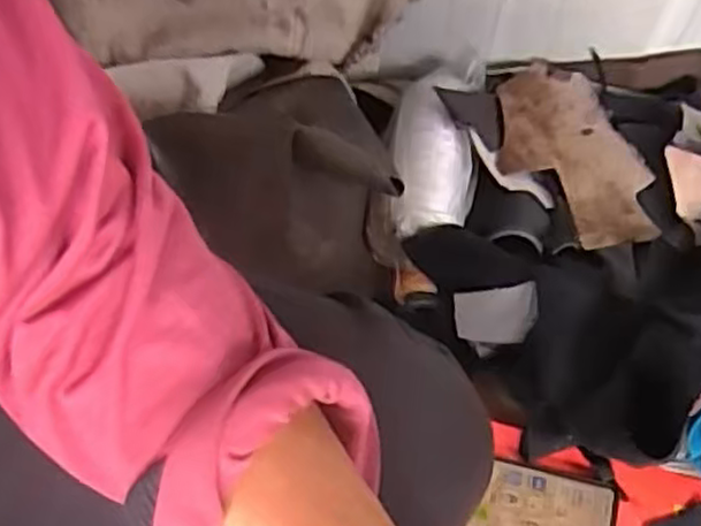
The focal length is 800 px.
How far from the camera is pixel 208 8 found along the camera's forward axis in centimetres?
66.1

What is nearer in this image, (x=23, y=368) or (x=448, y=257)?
(x=23, y=368)

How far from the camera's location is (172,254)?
298 millimetres

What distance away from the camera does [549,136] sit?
703 millimetres

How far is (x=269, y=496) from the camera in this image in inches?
10.67

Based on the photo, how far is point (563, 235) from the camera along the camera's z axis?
26.30 inches

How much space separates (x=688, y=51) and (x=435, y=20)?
21.8 cm

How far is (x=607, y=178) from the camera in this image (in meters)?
0.676

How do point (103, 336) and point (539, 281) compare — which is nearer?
point (103, 336)

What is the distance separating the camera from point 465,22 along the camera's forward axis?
74.6 centimetres

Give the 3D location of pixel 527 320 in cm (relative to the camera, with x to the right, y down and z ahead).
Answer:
(15.1, 4.9, 68.2)

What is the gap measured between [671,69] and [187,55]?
40.9 centimetres

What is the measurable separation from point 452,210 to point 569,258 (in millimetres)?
103

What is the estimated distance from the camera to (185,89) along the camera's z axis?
629 millimetres

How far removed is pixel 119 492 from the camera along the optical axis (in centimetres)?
30.6

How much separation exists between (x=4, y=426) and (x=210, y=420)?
6.61 inches

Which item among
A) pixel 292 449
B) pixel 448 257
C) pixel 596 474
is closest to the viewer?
pixel 292 449

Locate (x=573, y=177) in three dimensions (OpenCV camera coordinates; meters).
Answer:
(0.187, -0.070, 0.681)

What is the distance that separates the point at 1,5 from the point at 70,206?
0.213ft

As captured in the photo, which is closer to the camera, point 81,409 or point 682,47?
point 81,409

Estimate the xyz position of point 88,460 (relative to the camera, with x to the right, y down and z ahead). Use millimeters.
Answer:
(-102, 77, 305)

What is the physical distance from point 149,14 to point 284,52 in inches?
4.30

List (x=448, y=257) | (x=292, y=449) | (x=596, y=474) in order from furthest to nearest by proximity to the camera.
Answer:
(x=448, y=257)
(x=596, y=474)
(x=292, y=449)
